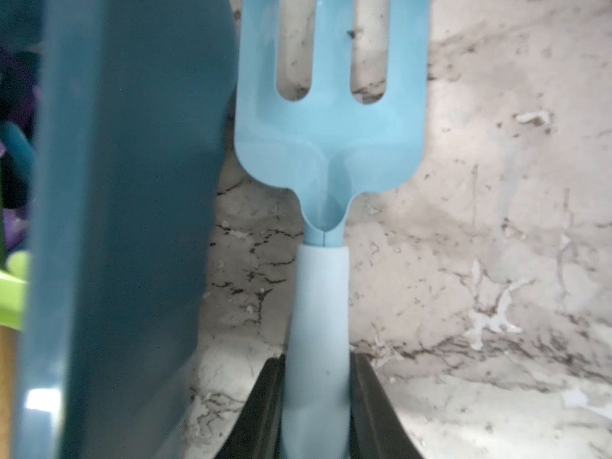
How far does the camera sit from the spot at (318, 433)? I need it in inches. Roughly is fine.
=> 3 in
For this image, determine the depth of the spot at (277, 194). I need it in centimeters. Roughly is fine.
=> 10 cm
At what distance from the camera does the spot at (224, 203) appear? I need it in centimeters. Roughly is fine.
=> 11 cm
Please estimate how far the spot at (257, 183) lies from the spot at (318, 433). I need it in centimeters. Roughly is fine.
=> 8 cm
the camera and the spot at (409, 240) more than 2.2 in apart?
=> yes
